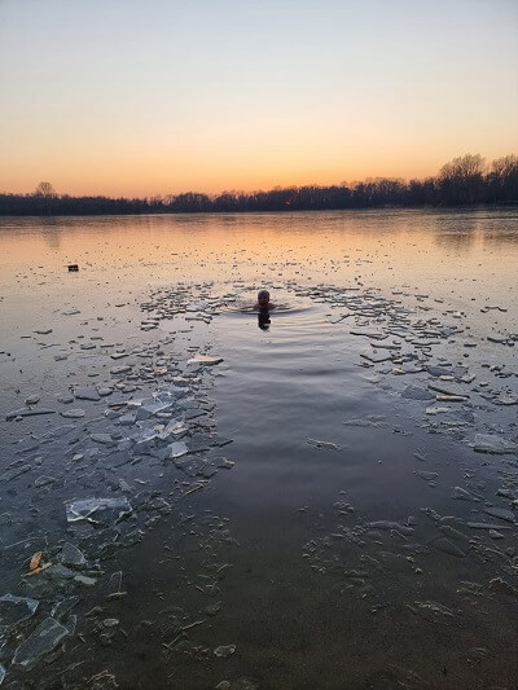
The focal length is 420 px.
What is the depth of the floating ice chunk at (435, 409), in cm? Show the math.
Edges: (425, 410), (448, 411)
Actual size ≈ 33.7 cm
Size in pixels = √((448 − 425)² + (411 − 410)²) = 23 px
Depth = focal length × actual size ÷ size in pixels = 420 × 33.7 ÷ 23 = 615.4 cm
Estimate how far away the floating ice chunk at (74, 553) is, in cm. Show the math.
Edges: (60, 558), (85, 558)
Actual size ≈ 21.9 cm
Size in pixels = 85 − 60 = 25 px
Depth = focal length × actual size ÷ size in pixels = 420 × 21.9 ÷ 25 = 367.9 cm
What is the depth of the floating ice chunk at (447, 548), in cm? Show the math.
Edges: (433, 540), (464, 556)
Actual size ≈ 30.0 cm
Size in pixels = √((464 − 433)² + (556 − 540)²) = 35 px
Depth = focal length × actual size ÷ size in pixels = 420 × 30.0 ÷ 35 = 360.0 cm
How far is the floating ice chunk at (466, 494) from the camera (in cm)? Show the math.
Edges: (453, 492), (480, 499)
Actual size ≈ 29.2 cm
Size in pixels = √((480 − 453)² + (499 − 492)²) = 28 px
Depth = focal length × actual size ÷ size in pixels = 420 × 29.2 ÷ 28 = 438.0 cm
